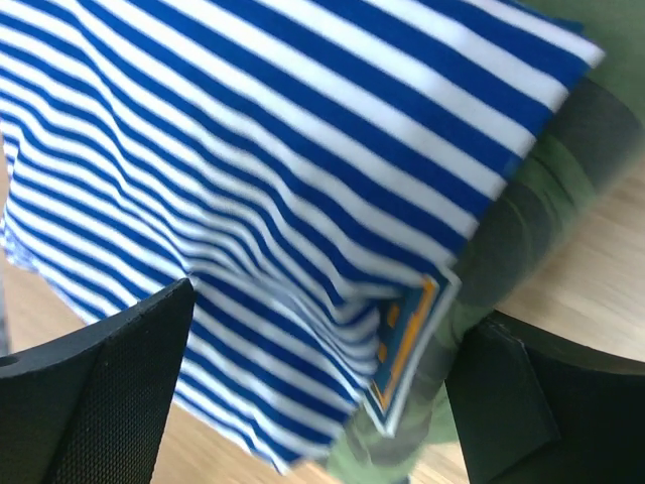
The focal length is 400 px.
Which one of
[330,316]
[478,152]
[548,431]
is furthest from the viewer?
[330,316]

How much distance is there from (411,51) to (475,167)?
3.2 centimetres

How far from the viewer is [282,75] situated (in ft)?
0.35

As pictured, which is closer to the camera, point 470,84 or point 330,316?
point 470,84

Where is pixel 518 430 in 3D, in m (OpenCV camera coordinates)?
(0.044, 0.042, 0.088)

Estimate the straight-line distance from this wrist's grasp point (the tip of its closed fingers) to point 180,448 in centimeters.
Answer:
22.6

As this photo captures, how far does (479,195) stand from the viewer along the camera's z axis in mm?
99

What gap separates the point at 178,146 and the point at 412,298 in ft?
0.28

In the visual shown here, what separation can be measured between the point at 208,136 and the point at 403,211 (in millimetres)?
63

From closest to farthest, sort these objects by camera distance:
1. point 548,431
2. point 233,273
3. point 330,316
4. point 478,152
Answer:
point 548,431 → point 478,152 → point 330,316 → point 233,273

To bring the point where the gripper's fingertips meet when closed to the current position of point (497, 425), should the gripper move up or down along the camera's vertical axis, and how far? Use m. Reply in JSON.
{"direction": "down", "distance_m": 0.027}

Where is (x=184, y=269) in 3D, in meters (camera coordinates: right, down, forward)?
(-0.051, 0.009, 0.147)

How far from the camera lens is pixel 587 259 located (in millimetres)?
126

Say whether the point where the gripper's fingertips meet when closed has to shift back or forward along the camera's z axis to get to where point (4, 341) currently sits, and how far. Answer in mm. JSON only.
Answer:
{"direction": "forward", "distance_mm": 253}

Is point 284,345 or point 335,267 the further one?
point 284,345

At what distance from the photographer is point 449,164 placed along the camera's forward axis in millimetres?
98

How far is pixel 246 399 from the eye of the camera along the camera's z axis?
0.14m

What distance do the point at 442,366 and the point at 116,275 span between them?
0.429ft

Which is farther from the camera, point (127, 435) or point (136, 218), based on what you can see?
point (136, 218)

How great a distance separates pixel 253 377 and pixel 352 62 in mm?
106

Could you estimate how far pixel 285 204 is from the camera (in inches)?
4.48

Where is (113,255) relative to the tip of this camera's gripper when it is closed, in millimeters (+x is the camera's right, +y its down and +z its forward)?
(-82, -14, 11)

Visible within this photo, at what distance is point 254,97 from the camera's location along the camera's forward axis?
0.11 metres

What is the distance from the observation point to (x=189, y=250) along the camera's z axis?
142 millimetres

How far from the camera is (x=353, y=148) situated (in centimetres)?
10.2

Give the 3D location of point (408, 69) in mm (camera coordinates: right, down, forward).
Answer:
(21, -43, 96)
